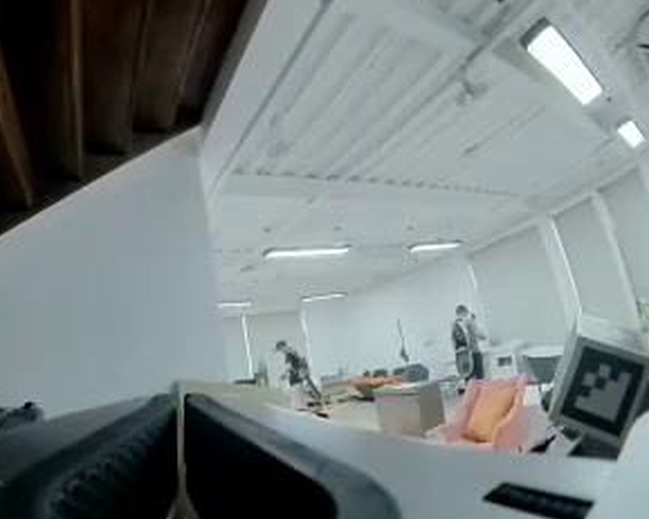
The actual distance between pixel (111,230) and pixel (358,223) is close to 3.18 meters.
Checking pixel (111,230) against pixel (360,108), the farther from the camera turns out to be pixel (360,108).
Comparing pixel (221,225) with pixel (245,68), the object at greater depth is pixel (221,225).
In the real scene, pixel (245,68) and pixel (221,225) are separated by 2.15 meters, point to point.
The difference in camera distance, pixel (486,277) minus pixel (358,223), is 1.86 meters.
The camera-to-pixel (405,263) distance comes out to 5.43 meters.
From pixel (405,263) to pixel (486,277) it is 1.66 meters.
